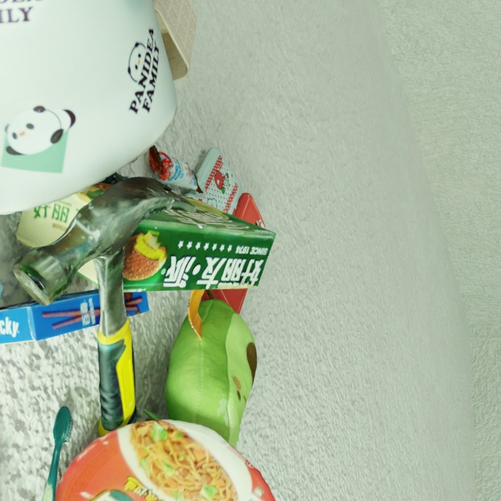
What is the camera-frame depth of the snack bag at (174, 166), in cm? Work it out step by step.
Edge pixels: (148, 157), (199, 187)
True span across the line of sight ≈ 7.0 cm
Span in pixels = √((199 − 148)² + (187 − 157)²) = 59 px
Focal length ≈ 720 px
Depth = focal length × true span / span in pixels = 720 × 7.0 / 59 = 85.4 cm
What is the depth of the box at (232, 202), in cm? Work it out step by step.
Edge pixels: (218, 149), (235, 311)
True span across the line of sight ≈ 21.0 cm
Span in pixels = √((235 − 218)² + (311 − 149)²) = 163 px
Depth = focal length × true span / span in pixels = 720 × 21.0 / 163 = 92.8 cm
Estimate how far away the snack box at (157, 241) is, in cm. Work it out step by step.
Edge pixels: (19, 221), (265, 264)
True span across the line of sight ≈ 22.6 cm
Span in pixels = √((265 − 19)² + (264 − 221)²) = 250 px
Depth = focal length × true span / span in pixels = 720 × 22.6 / 250 = 65.1 cm
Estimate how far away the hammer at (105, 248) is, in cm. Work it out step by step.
Edge pixels: (169, 188), (99, 433)
True span across the line of sight ≈ 18.9 cm
Span in pixels = √((169 − 99)² + (433 − 188)²) = 255 px
Depth = focal length × true span / span in pixels = 720 × 18.9 / 255 = 53.4 cm
